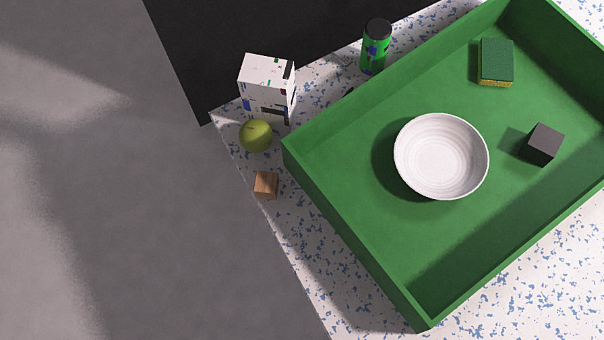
[INFO] the can @ (x=375, y=45) distance from lens: 100 cm
[INFO] the block @ (x=541, y=145) distance from lens: 98 cm
[INFO] the box @ (x=268, y=90) camera depth: 92 cm
[INFO] the spot at pixel (x=254, y=10) compared to the sponge @ (x=495, y=62), nearer: the sponge @ (x=495, y=62)
